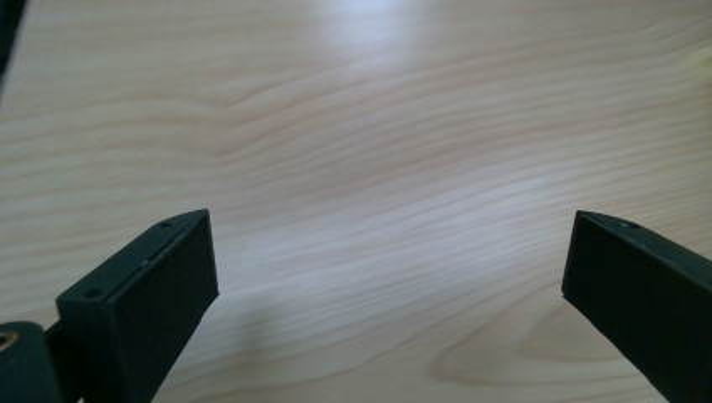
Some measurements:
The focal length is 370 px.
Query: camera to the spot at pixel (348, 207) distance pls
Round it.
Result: 13 cm
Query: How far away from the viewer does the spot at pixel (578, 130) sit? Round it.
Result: 15 cm
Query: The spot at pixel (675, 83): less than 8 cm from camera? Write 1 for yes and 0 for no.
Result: 0
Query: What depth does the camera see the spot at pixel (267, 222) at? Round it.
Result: 13 cm
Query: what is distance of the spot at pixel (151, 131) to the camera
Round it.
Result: 15 cm
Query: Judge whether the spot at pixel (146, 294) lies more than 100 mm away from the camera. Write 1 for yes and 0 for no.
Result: 0
